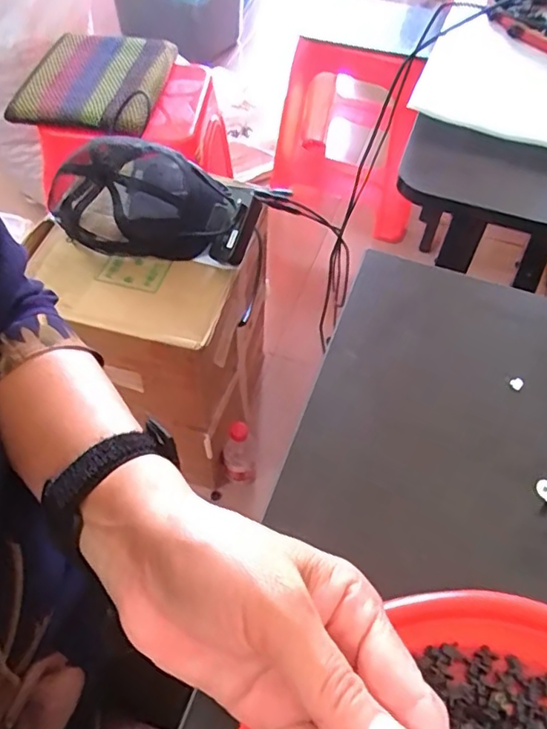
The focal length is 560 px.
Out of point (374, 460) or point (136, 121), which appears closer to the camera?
point (374, 460)

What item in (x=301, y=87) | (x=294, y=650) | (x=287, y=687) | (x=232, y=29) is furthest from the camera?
(x=232, y=29)

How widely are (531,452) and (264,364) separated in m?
0.950

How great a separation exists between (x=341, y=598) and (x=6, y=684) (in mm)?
202

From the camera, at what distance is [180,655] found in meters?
0.211

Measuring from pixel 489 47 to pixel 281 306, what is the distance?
93.4cm

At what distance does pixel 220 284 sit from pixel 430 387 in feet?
1.483

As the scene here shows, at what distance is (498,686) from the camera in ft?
0.869

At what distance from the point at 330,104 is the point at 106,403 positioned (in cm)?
142.6

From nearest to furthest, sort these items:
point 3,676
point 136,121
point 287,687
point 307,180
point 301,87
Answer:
point 287,687 → point 3,676 → point 136,121 → point 301,87 → point 307,180

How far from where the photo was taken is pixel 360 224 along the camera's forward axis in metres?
1.392

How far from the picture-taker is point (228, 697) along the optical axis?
0.214 metres

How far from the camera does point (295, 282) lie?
1.510 m

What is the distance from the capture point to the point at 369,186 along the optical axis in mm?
1390

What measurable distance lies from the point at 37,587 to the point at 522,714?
25.1cm

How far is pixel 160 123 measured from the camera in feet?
3.283

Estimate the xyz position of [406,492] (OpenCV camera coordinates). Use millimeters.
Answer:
(80, 77, 339)

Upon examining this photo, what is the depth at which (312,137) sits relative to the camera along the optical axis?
5.228ft

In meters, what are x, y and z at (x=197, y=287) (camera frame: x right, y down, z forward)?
(-0.105, -0.108, 0.778)

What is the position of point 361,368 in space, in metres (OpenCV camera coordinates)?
(0.060, 0.003, 0.379)

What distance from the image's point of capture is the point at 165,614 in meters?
0.205

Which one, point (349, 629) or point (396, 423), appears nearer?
point (349, 629)

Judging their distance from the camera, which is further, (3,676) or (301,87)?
(301,87)
